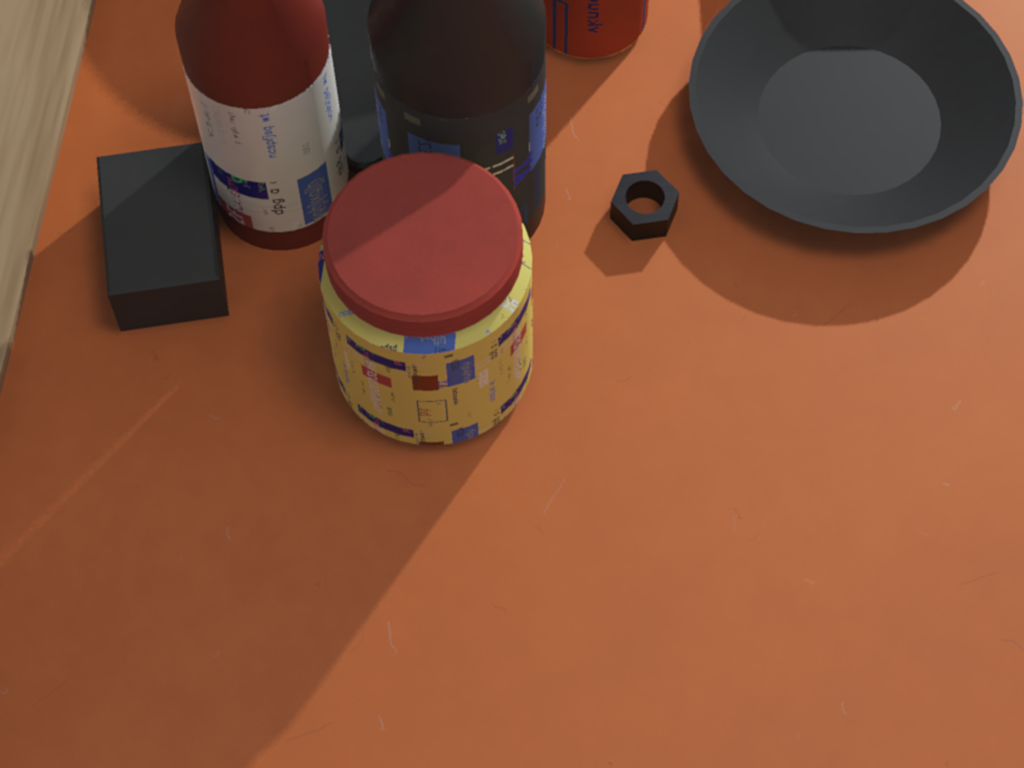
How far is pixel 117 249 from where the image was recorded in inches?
33.24

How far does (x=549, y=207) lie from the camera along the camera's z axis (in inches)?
35.02

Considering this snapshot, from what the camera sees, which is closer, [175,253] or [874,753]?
[874,753]

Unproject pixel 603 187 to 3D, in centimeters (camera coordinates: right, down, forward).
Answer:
(4.0, -8.5, 89.4)

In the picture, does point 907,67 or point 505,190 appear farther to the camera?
point 907,67

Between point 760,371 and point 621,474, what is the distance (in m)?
0.075

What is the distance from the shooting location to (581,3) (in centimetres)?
88.8

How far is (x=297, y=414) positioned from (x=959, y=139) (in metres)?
0.310

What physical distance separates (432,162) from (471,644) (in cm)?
18.6

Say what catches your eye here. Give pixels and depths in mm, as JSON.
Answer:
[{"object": "plate", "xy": [856, 108], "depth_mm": 907}, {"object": "block", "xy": [161, 237], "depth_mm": 847}]

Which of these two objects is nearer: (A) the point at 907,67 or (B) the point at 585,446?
(B) the point at 585,446

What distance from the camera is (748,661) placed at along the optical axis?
790 mm

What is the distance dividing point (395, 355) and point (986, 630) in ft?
0.825

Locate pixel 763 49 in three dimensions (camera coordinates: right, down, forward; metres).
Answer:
(0.112, -0.149, 0.916)

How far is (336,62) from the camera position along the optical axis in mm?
917

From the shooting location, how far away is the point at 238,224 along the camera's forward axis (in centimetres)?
87.2

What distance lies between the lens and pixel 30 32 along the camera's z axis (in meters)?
0.930

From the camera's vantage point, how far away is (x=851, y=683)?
2.578 ft
